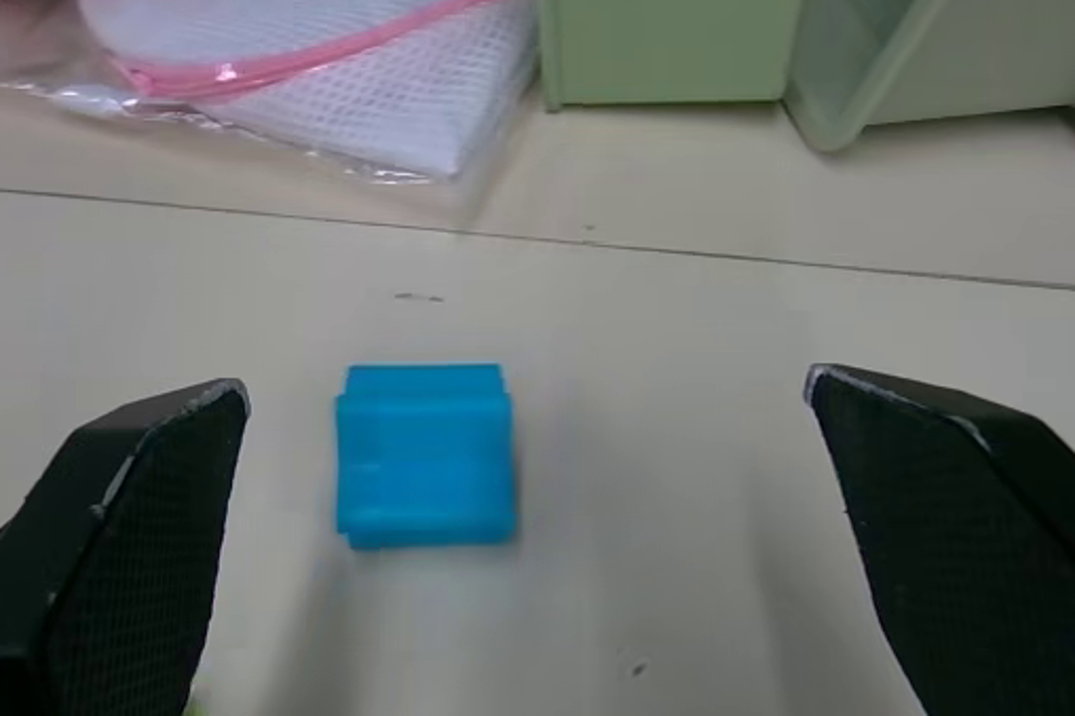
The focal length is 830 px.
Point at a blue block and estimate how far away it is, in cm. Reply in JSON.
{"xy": [425, 455], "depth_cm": 14.8}
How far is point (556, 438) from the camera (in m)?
0.16
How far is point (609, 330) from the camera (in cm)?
18.4
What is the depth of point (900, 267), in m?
0.19
